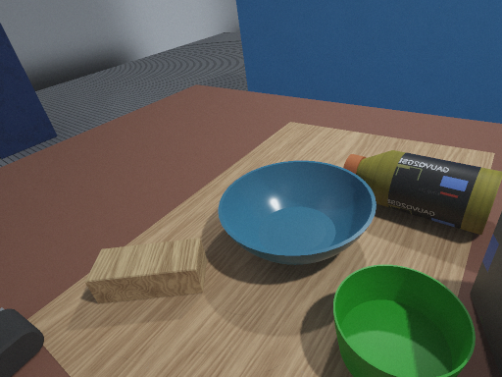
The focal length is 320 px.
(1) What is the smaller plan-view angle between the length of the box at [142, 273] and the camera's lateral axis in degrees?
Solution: 1
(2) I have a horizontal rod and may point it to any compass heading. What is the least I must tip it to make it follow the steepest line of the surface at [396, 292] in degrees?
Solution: 83
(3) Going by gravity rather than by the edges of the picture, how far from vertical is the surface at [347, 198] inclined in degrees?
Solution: 37
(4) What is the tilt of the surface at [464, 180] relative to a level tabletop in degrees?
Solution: 28
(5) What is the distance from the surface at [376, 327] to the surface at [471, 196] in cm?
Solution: 12.6
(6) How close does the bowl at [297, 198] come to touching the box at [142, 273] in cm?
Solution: 2.2
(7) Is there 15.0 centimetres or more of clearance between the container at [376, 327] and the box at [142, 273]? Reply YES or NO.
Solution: NO
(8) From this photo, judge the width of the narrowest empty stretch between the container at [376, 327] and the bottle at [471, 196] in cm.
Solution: 8.1
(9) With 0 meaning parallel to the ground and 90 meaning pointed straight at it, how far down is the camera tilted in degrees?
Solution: 34
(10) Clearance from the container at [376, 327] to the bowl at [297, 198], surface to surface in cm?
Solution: 2.0
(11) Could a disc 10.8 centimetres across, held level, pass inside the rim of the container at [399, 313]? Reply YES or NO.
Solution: NO
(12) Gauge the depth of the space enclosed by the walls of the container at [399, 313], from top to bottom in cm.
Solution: 3.1
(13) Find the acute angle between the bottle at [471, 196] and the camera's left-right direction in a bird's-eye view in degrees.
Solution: 39
